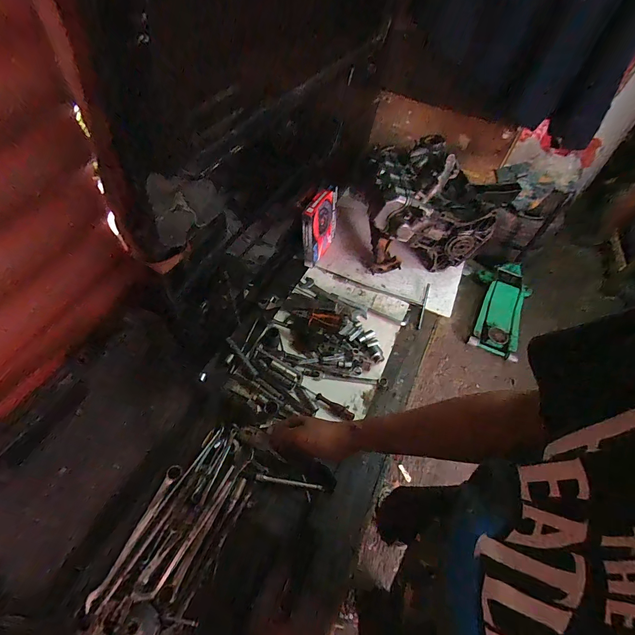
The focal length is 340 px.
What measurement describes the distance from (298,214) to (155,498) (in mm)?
810

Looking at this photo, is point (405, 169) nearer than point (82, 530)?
No

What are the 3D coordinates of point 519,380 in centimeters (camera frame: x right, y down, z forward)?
(106.2, 33.0, 179.2)

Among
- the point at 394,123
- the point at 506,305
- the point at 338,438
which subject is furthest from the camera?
the point at 506,305

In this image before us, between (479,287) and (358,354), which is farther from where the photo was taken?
(479,287)

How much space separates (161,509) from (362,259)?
36.76 inches

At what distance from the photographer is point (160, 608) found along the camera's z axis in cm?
59.4

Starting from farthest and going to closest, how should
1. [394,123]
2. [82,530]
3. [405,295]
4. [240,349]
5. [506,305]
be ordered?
[506,305], [394,123], [405,295], [240,349], [82,530]

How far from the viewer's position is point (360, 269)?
1.21 metres

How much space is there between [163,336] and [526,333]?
2020 mm

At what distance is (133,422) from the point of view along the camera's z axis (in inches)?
28.19

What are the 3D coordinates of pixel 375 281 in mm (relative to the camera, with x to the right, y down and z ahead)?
(201, -126, 1185)

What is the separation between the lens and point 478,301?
1.97 metres

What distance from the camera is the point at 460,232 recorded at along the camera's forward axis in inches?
43.72

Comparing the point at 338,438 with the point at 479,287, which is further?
the point at 479,287

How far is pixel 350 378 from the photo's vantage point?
0.94m

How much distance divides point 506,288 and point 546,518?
6.573 ft

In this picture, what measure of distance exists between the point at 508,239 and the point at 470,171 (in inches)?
38.25

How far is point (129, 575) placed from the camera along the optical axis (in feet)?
1.99

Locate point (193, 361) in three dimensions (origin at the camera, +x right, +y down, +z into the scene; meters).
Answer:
(-0.315, 0.111, 0.863)

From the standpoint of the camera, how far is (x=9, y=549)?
53.0 cm

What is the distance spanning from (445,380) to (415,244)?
0.84 m

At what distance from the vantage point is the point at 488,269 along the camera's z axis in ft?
7.00
